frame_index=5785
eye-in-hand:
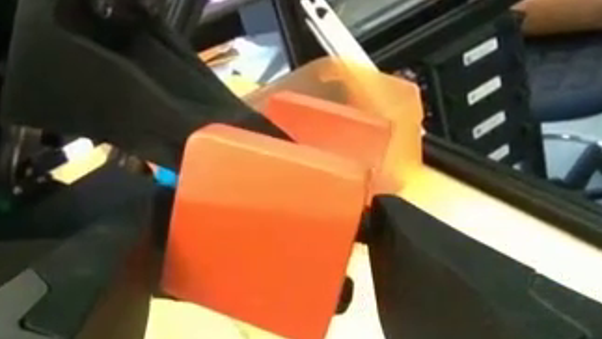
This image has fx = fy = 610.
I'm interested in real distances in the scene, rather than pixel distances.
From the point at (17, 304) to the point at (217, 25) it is 0.744 metres.
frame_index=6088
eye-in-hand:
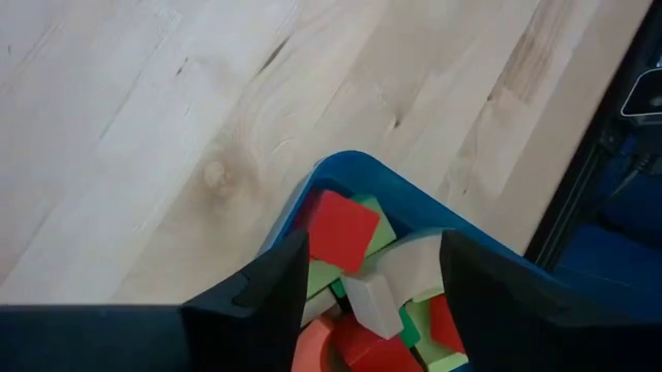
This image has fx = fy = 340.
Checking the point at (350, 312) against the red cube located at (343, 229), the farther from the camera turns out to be the point at (350, 312).
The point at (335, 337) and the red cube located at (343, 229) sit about 0.076 metres from each other.
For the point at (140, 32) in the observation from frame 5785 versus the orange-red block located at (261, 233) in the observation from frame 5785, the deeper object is the point at (140, 32) in the observation from frame 5785.
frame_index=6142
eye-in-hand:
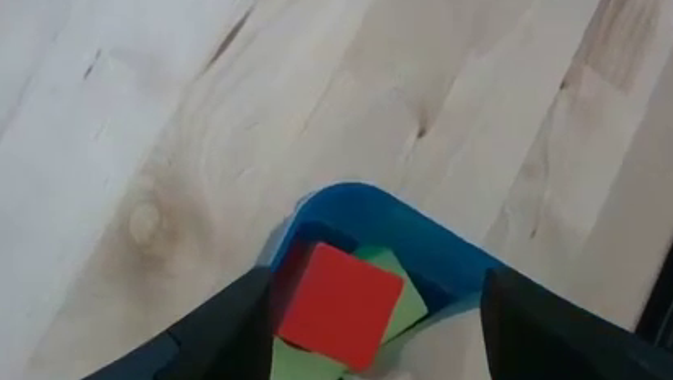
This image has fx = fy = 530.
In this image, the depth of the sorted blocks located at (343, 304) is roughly 0.150 metres.
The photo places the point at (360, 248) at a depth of 0.191 metres.
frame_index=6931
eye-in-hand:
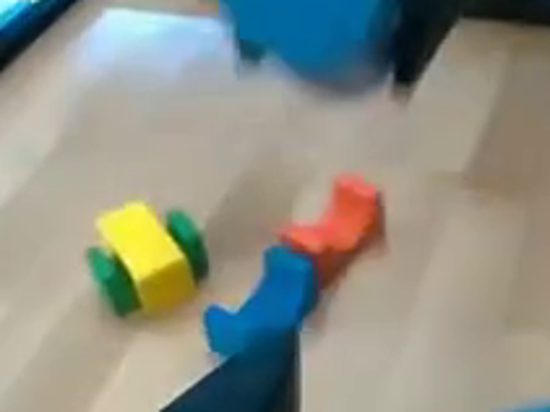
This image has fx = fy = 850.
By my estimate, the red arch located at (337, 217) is 0.489 metres from the camera.
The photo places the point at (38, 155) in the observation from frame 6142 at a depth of 0.186 metres.
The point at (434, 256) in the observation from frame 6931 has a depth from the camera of 0.482 metres.
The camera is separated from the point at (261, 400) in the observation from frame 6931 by 0.082 metres.
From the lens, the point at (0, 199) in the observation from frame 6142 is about 0.183 metres away.
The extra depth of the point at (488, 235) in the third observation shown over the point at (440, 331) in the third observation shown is 0.054 metres.
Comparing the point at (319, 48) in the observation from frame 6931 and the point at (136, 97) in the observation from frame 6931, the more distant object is the point at (136, 97) in the observation from frame 6931.
